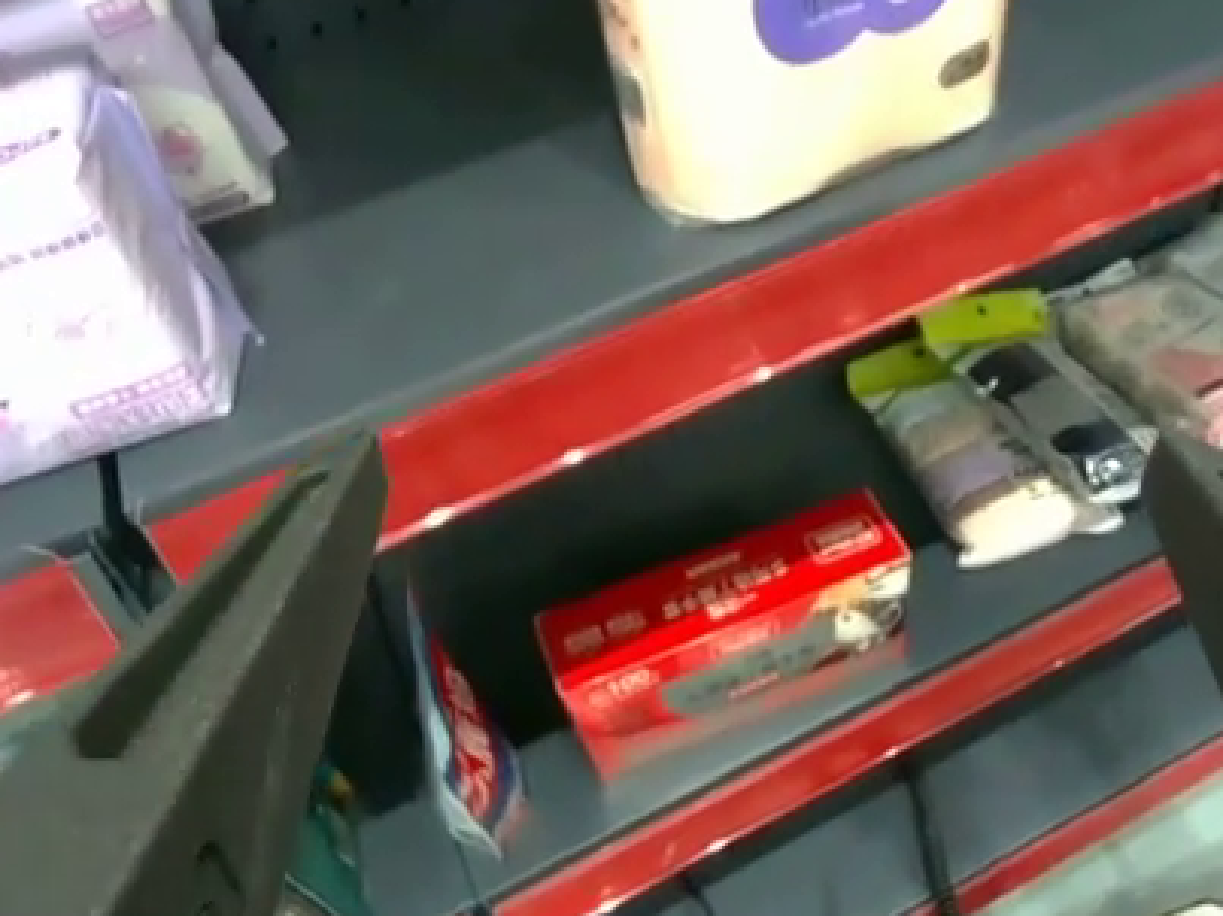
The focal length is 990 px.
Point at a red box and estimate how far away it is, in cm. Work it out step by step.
Pixel: (735, 623)
Edge pixels: (565, 696), (908, 549)
Span in the image = sqrt((908 - 565)^2 + (696 - 549)^2) = 373 px
True span: about 22.8 cm
Distance = focal length * true span / span in the image = 990 * 22.8 / 373 = 60.5 cm
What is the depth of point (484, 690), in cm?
72.8
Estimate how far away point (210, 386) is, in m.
0.342
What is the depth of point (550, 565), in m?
0.780
